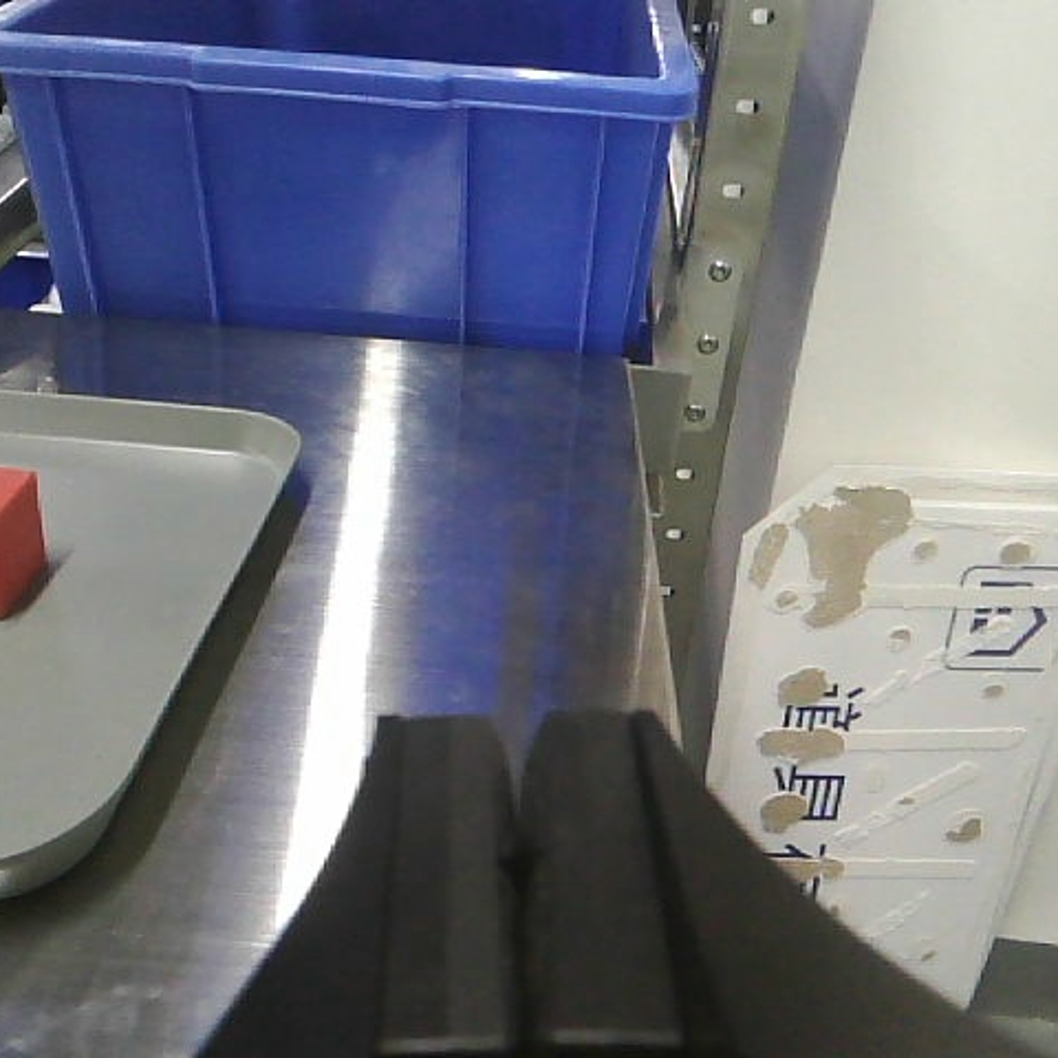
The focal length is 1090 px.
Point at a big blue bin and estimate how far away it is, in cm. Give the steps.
Position in the image: (435, 170)
Edge pixels: (31, 176), (662, 176)
Apparent size = 662 - 31 = 631 px
Physical size: about 31.5 cm
Depth = focal length * physical size / apparent size = 1090 * 31.5 / 631 = 54.4 cm
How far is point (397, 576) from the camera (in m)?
0.391
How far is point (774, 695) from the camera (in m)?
0.907
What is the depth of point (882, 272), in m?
0.796
